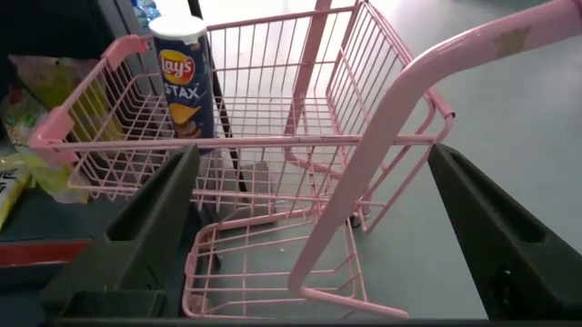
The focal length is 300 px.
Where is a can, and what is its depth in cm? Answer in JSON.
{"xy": [178, 31], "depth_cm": 33.8}
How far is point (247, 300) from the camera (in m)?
0.857
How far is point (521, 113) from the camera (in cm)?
143.4
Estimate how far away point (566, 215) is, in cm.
109.0
